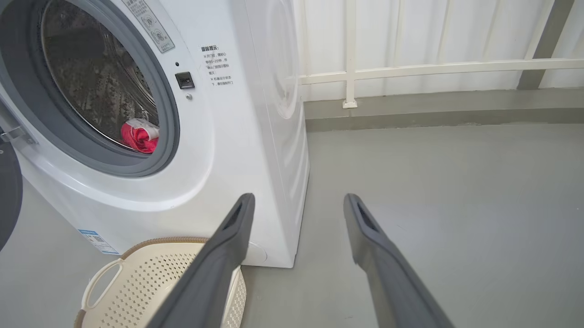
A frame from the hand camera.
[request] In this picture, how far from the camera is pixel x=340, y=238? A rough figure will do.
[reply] 25 in
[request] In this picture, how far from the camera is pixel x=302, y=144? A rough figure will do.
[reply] 28 in
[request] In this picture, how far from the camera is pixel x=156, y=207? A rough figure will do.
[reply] 19 in
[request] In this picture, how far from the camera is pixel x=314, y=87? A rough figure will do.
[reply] 50 in
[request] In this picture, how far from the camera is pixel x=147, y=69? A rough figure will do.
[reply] 12 in
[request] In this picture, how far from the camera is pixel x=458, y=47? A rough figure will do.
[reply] 41 in
